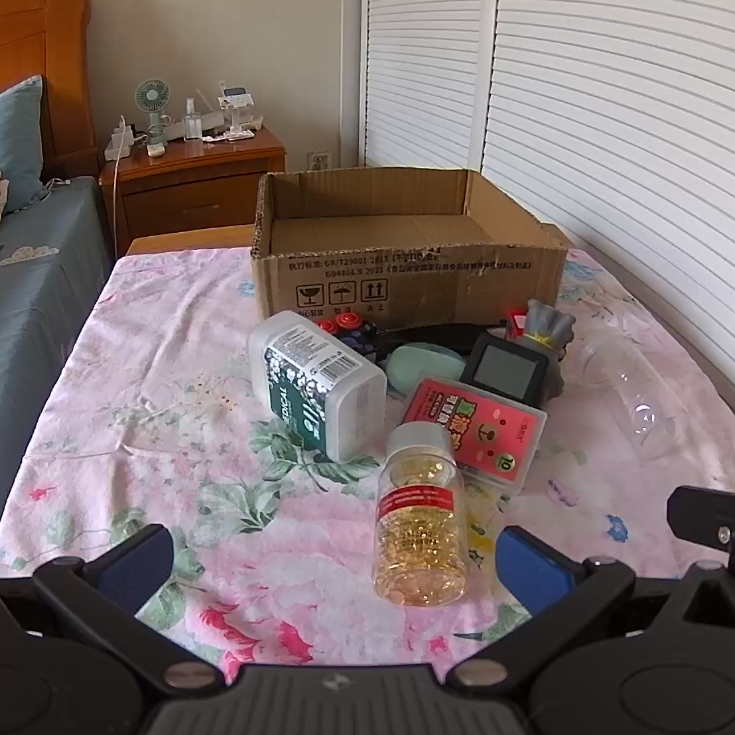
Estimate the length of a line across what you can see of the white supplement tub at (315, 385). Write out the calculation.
Actual size ≈ 6.1 cm
Edges: (289, 426), (345, 344)
Apparent size = √((345 - 289)² + (426 - 344)²) = 99 px
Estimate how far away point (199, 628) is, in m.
0.221
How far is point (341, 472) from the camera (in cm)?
29.6
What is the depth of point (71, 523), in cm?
26.8
